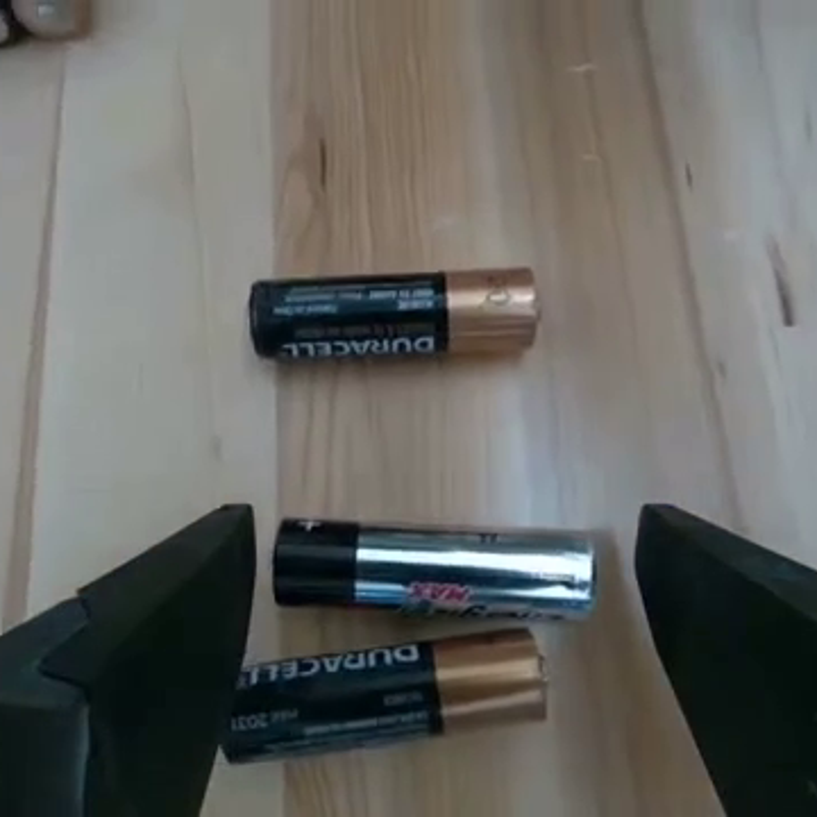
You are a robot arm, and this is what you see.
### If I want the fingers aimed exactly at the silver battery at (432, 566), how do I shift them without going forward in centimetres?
left by 0.2 centimeters, down by 0.6 centimeters

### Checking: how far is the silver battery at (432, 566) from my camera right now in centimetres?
11.3 centimeters

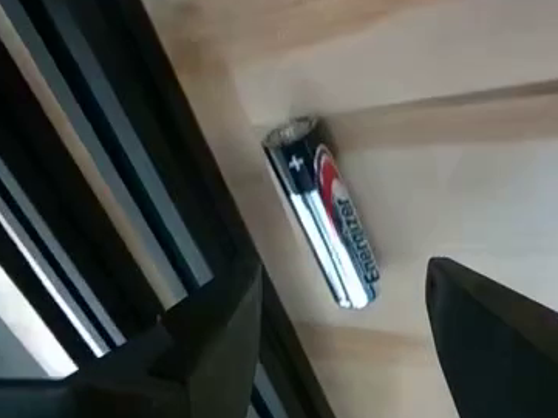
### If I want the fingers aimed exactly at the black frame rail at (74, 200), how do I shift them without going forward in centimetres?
left by 7.4 centimeters, up by 0.3 centimeters

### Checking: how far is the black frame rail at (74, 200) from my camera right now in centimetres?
14.5 centimeters

